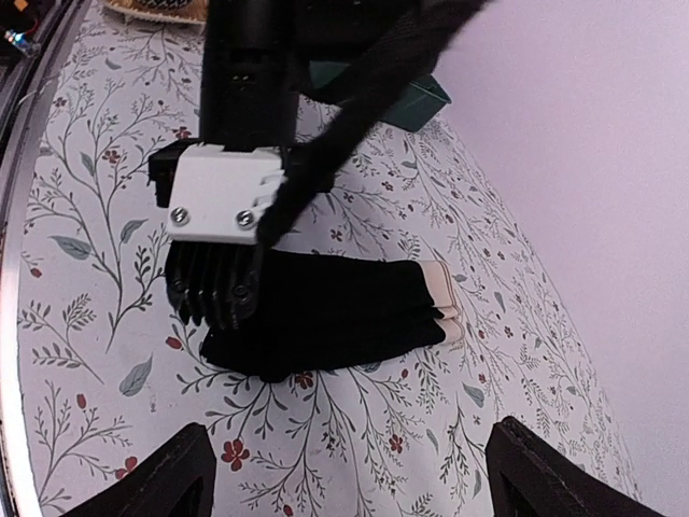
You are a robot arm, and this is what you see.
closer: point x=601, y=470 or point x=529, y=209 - Point x=601, y=470
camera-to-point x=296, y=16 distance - 13.7 cm
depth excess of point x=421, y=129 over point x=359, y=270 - 31.3 cm
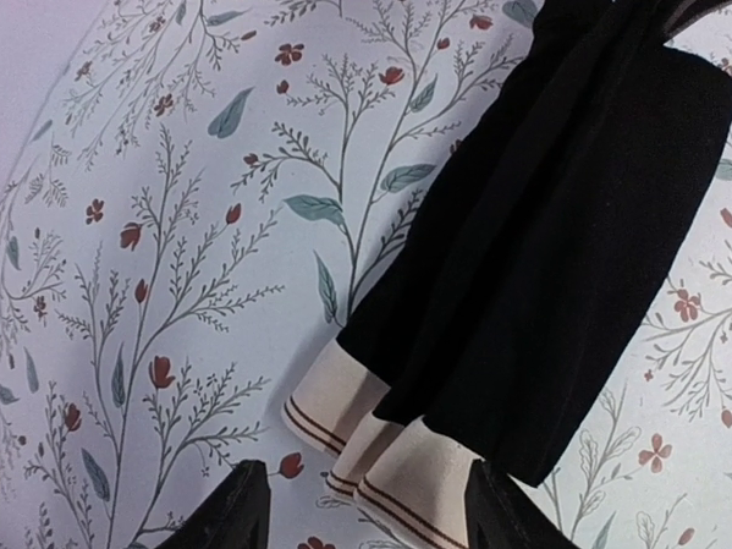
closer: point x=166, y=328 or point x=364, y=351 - Point x=364, y=351
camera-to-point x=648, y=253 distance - 13.2 cm
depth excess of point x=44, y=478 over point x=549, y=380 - 5.9 cm
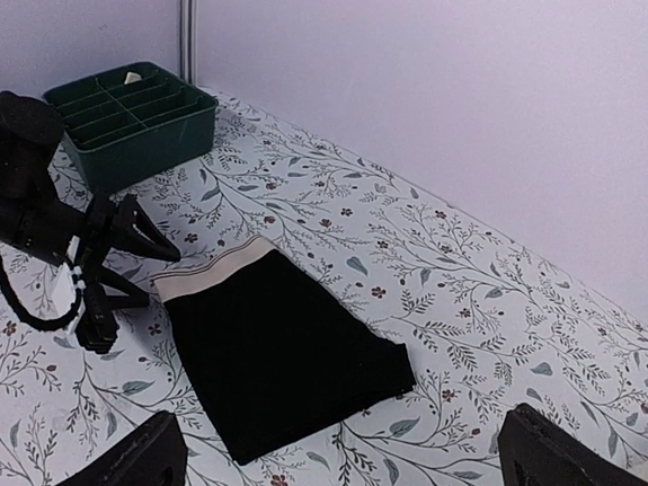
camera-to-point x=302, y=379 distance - 34.1 cm
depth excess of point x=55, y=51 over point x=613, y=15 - 23.1 cm
